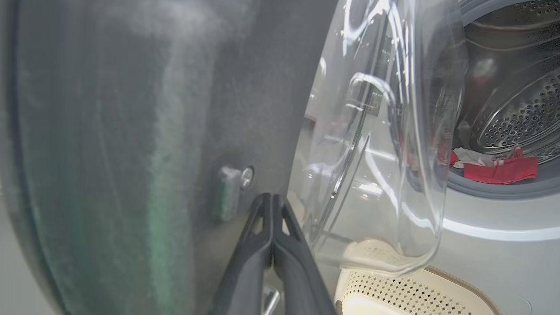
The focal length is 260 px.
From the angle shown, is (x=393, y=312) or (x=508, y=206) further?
(x=393, y=312)

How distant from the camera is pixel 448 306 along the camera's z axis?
47.7 centimetres

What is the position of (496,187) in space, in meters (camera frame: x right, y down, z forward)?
(0.359, 0.049, 0.411)

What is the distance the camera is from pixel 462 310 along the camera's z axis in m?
0.46

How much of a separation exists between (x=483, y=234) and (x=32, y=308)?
818 mm

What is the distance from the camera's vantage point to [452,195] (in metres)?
0.45

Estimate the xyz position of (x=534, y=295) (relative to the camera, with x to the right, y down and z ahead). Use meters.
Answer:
(0.480, 0.260, 0.440)

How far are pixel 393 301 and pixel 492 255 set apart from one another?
21.1cm

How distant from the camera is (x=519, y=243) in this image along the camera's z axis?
41.7cm

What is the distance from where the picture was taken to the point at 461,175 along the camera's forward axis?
437 millimetres

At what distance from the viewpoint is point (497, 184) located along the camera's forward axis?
411 mm

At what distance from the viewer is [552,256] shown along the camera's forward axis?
1.301ft

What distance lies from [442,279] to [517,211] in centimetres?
18.0

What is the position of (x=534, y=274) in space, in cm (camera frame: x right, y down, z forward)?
(45.7, 20.8, 42.3)

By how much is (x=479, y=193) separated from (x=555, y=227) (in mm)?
121

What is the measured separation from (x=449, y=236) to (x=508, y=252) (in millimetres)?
95

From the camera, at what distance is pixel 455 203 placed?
45.5 cm

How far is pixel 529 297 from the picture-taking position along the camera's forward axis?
44.5 centimetres

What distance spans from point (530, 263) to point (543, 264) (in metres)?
0.02
